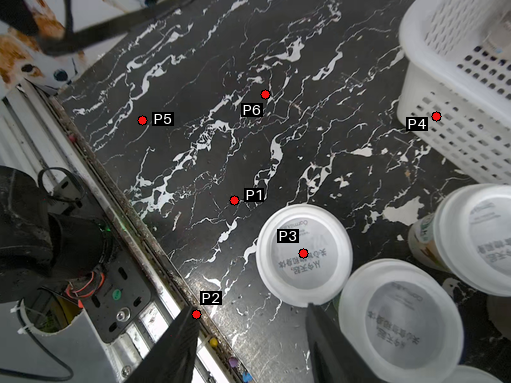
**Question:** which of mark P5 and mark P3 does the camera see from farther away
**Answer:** mark P5

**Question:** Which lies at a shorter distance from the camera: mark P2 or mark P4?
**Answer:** mark P2

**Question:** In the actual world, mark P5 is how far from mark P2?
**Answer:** roughly 29.1 centimetres

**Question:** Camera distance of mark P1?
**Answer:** roughly 25.4 centimetres

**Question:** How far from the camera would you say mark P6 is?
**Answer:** roughly 28.7 centimetres

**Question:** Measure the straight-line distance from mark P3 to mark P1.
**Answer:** roughly 11.5 centimetres

